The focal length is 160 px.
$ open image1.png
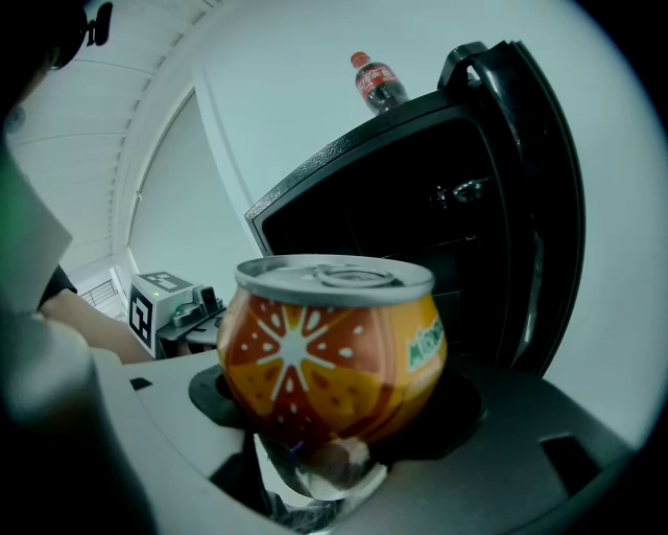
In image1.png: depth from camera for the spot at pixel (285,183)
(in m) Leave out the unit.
0.201
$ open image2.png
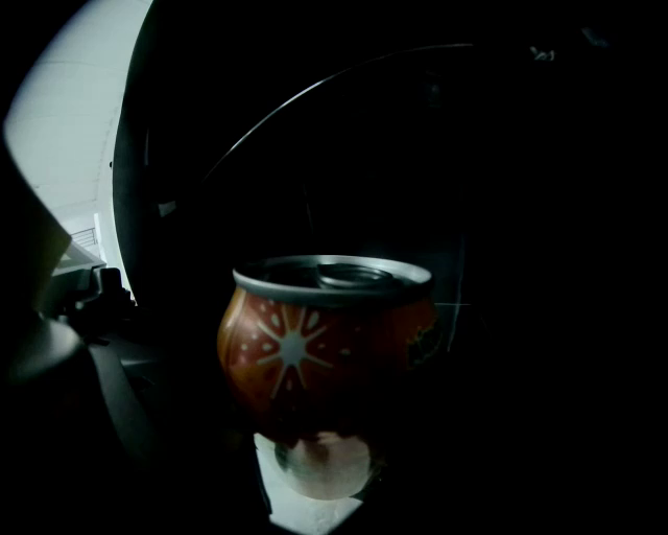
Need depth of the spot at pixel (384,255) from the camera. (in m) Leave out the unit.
0.268
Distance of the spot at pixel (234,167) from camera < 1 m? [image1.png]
Yes
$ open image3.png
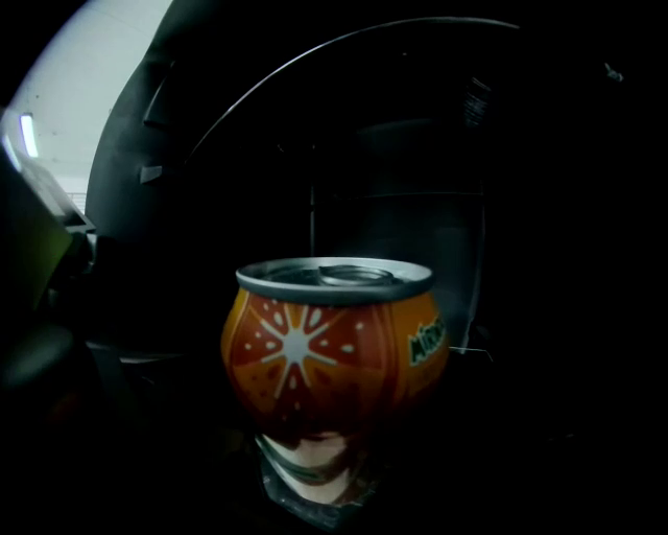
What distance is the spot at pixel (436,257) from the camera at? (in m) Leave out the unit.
0.201
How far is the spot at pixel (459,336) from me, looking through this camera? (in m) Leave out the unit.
0.190
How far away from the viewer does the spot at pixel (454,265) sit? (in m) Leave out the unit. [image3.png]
0.190
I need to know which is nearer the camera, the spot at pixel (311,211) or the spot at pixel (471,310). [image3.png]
spot at pixel (471,310)
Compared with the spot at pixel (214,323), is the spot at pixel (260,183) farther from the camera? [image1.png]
Yes
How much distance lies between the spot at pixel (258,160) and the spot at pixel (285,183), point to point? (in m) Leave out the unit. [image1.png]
0.540
